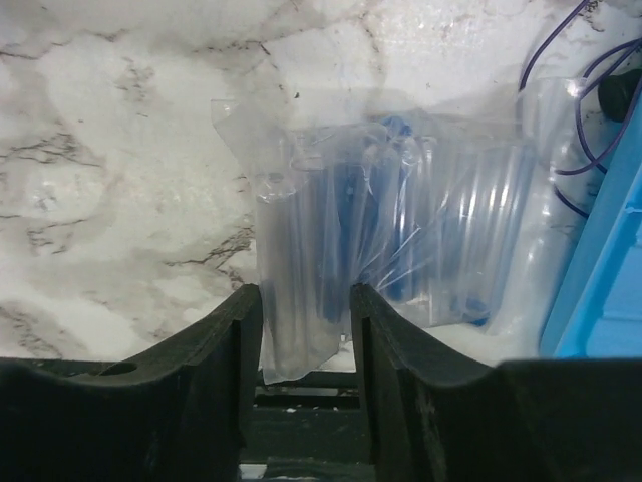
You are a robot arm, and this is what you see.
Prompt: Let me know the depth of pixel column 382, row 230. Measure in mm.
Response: About 170 millimeters.

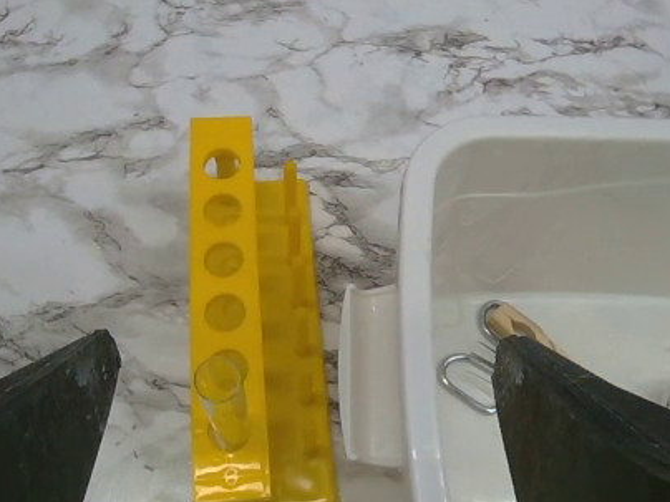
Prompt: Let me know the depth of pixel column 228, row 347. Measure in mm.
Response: About 344 millimeters.

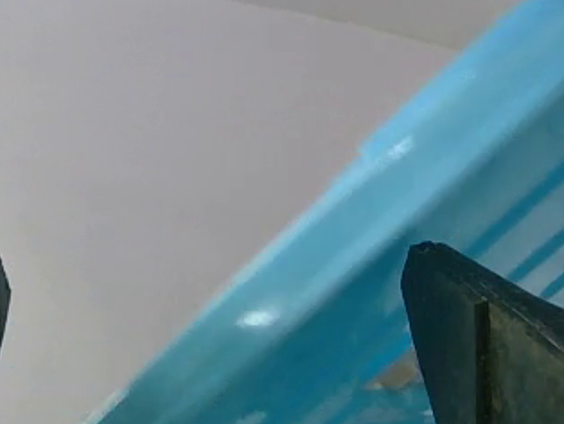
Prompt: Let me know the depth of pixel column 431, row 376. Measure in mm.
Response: About 139 millimeters.

